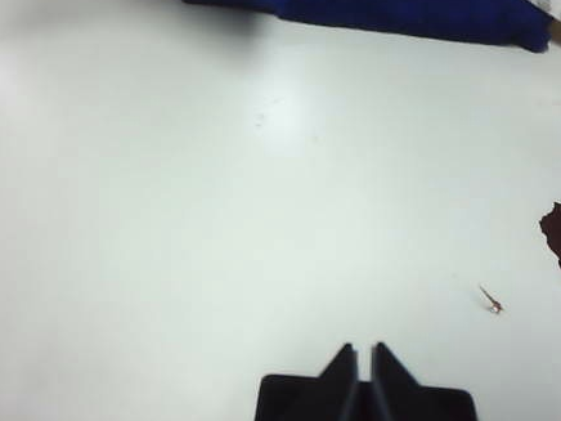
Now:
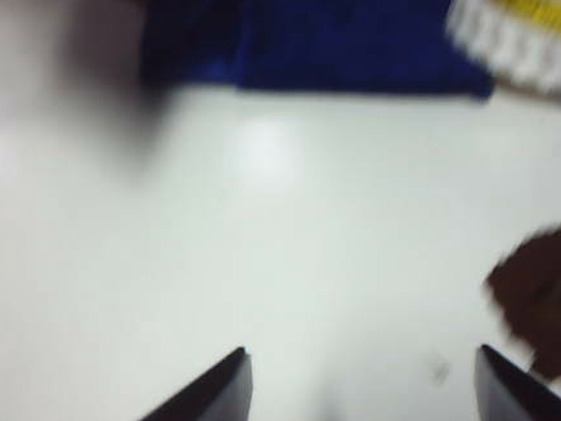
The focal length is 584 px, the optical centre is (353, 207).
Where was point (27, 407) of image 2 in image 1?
[50, 304]
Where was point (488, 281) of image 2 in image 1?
[540, 227]
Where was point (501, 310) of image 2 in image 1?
[554, 257]
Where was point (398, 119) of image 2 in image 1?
[448, 60]
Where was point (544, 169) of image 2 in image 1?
out of view
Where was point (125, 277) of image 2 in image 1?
[158, 187]
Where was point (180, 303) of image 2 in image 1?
[215, 217]
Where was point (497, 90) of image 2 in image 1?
[553, 43]
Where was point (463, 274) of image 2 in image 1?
[516, 217]
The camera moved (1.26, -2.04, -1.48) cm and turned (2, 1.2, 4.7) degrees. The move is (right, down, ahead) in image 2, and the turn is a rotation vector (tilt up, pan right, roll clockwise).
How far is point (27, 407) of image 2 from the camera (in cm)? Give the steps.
Same point in image 1: (50, 304)
Lens distortion: small
Corrected for the turn = (50, 304) rotated by (-2, -1.2, -4.7) degrees = (42, 352)
Shift in y = 352 − 407 = -55 px
Pixels from centre = 352 − 207 = 145 px
Depth = (focal length × move down − pixels from centre × move ahead) / shift = (584 × (-2.04) − 145 × (-1.48)) / (-55) = (-1191.36 − (-214.6)) / (-55) = -976.76 / (-55) = 17.8 cm
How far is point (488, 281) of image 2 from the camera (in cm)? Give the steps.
Same point in image 1: (540, 227)
Lens distortion: small
Corrected for the turn = (540, 227) rotated by (-2, -1.2, -4.7) degrees = (529, 232)
Shift in y = 232 − 281 = -49 px
Pixels from centre = 232 − 207 = 25 px
Depth = (focal length × move down − pixels from centre × move ahead) / shift = (584 × (-2.04) − 25 × (-1.48)) / (-49) = (-1191.36 − (-37)) / (-49) = -1154.36 / (-49) = 23.6 cm
